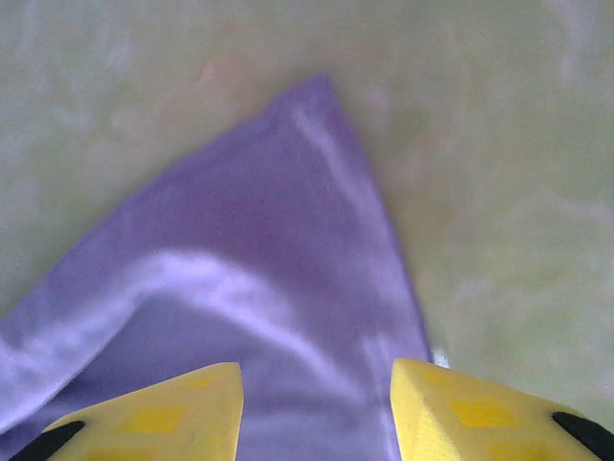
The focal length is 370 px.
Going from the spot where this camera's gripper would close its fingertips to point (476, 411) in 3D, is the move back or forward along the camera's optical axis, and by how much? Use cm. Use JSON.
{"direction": "back", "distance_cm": 2.2}

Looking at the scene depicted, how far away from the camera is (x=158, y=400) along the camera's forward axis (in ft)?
0.23

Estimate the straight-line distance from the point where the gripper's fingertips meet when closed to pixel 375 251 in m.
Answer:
0.05

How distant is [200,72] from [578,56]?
0.11m

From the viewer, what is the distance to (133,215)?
130 millimetres

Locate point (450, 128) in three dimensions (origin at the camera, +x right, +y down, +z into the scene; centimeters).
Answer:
(4.3, -3.1, 11.3)

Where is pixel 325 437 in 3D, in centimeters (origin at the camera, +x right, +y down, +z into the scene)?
(0.6, 8.4, 15.1)

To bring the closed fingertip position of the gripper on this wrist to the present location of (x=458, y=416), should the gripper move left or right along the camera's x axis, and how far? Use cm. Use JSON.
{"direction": "right", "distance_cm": 2.4}

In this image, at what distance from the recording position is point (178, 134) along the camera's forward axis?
0.425ft

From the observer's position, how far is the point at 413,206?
12.1cm

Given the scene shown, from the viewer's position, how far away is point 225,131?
4.97 inches

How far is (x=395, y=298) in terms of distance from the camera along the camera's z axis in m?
0.13

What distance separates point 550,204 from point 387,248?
0.169 feet

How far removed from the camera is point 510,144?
0.11m

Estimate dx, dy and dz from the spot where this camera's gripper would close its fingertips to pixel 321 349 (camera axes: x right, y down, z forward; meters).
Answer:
(0.003, 0.008, 0.047)

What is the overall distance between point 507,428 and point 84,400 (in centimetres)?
16.6

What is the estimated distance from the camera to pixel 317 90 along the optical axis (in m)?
0.12

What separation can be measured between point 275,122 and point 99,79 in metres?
0.07

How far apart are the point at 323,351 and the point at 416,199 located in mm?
66

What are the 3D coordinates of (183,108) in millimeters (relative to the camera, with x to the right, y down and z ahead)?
(-43, -42, 127)

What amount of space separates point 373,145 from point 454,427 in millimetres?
83

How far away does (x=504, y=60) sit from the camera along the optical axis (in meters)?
0.11
